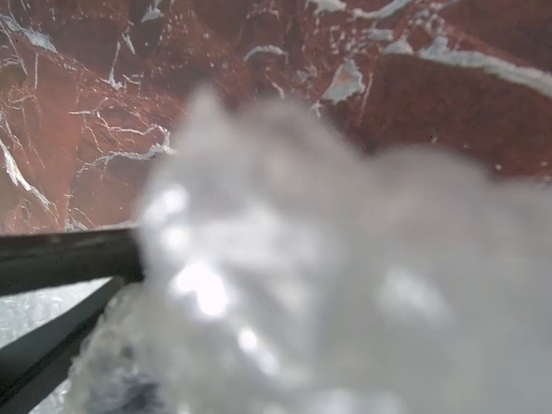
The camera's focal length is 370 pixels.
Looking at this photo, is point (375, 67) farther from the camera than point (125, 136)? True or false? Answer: false
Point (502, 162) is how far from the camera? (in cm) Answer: Estimated at 10.4 centimetres.
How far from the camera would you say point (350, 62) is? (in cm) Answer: Depth: 12.1 centimetres.
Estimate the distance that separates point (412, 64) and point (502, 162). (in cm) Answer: It comes to 3.5 centimetres.
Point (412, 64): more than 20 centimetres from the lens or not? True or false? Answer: false
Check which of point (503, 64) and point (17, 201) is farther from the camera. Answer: It would be point (17, 201).
